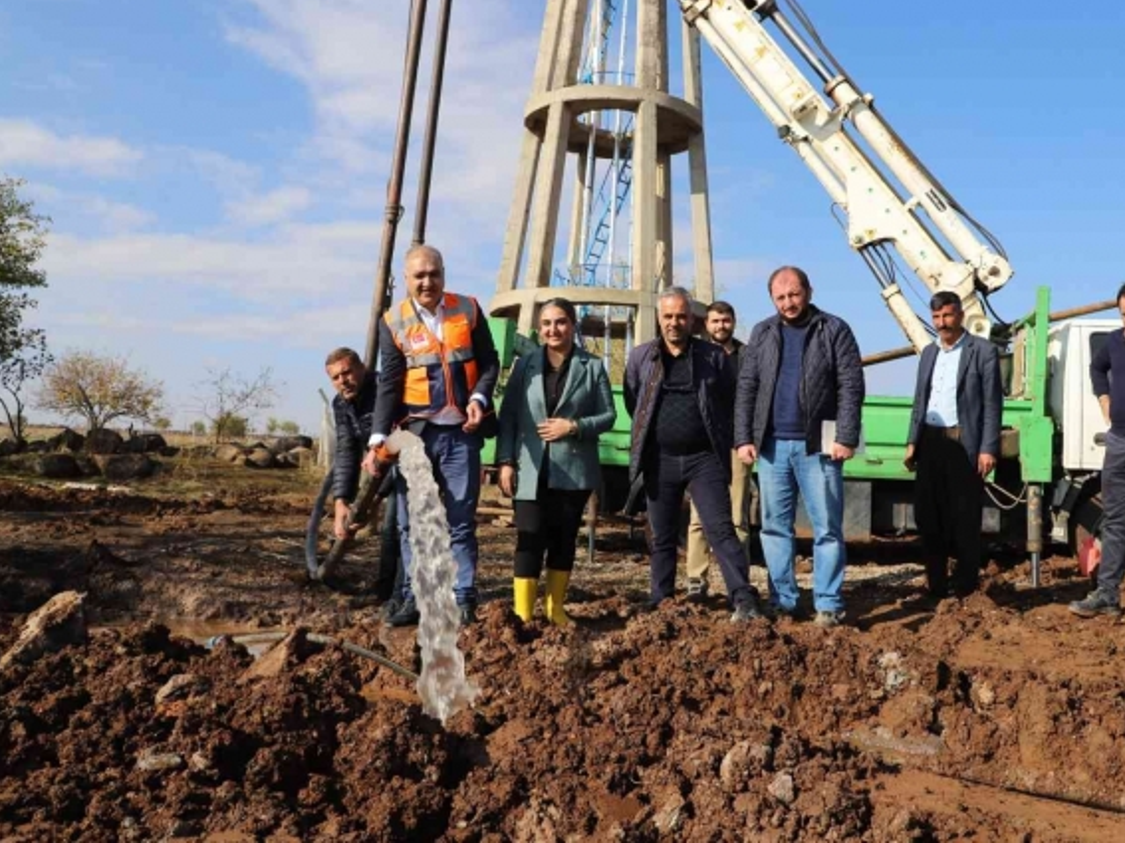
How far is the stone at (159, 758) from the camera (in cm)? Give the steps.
Endpoints: (136, 761), (183, 761)
Physical span ≈ 13.5 cm
Apparent span = 183 - 136 = 47 px
Focal length ≈ 1050 px
Depth = focal length × physical span / apparent span = 1050 × 13.5 / 47 = 301.6 cm
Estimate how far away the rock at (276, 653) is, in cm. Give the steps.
Endpoints: (247, 679), (307, 629)
Physical span ≈ 28.9 cm
Apparent span = √((307 - 247)² + (679 - 629)²) = 78 px
Depth = focal length × physical span / apparent span = 1050 × 28.9 / 78 = 389.0 cm
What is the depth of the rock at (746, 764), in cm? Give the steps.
Endpoints: (719, 764), (772, 764)
Physical span ≈ 15.4 cm
Apparent span = 772 - 719 = 53 px
Depth = focal length × physical span / apparent span = 1050 × 15.4 / 53 = 305.1 cm
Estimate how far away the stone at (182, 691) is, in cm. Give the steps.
Endpoints: (154, 695), (204, 682)
Physical span ≈ 17.7 cm
Apparent span = √((204 - 154)² + (695 - 682)²) = 52 px
Depth = focal length × physical span / apparent span = 1050 × 17.7 / 52 = 357.4 cm
